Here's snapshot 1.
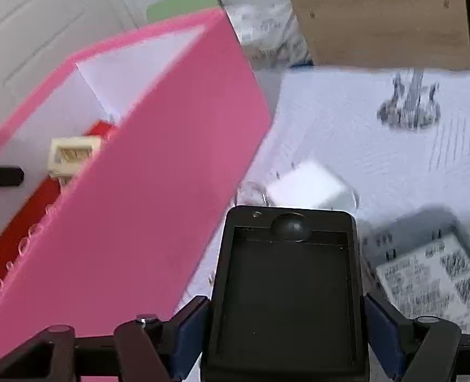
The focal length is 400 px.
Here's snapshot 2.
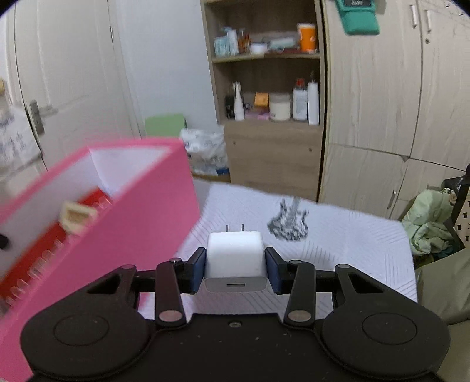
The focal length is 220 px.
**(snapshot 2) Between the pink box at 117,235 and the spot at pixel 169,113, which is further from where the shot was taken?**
the spot at pixel 169,113

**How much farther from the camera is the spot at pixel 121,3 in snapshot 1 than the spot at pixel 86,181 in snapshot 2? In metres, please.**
1.283 metres

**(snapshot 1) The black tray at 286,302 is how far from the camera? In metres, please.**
approx. 0.123 metres

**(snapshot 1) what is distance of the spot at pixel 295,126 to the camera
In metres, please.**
approx. 0.324 metres

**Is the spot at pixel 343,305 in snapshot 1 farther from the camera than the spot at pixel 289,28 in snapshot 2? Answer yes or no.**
no

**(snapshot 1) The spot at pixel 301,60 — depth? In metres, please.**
approx. 1.285 metres

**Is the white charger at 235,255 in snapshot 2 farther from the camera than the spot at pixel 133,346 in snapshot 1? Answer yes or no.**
yes

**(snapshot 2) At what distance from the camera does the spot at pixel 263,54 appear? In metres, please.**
approx. 0.738 metres

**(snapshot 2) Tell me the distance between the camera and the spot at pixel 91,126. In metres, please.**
approx. 1.137 metres

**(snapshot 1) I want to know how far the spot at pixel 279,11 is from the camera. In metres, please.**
approx. 1.190 metres

